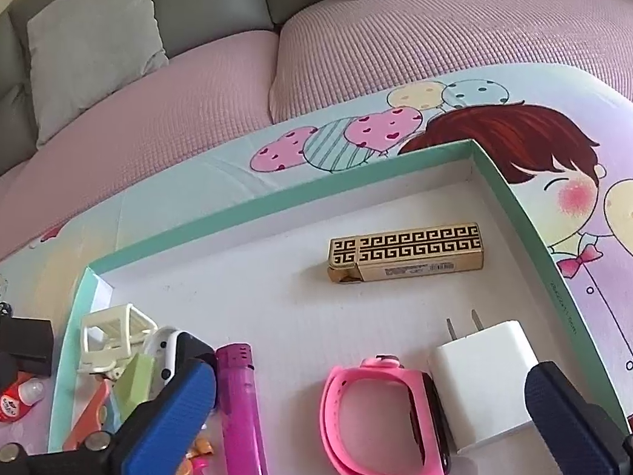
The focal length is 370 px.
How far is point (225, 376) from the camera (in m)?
0.17
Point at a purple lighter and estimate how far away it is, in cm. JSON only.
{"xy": [246, 472], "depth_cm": 14.2}
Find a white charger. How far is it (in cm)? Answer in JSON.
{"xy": [479, 374], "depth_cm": 13.2}
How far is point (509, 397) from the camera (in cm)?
12.4
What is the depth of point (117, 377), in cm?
17.6
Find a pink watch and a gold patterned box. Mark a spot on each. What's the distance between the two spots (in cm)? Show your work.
Pink watch: pixel (384, 368), depth ≈ 15.2 cm
Gold patterned box: pixel (445, 248), depth ≈ 18.4 cm
Difference across the image ≈ 6.0 cm
Depth difference = 18.4 - 15.2 = 3.2 cm
Straight-line distance = sqrt(difference across the image^2 + depth difference^2) = sqrt(6.0^2 + 3.2^2) = 6.8 cm
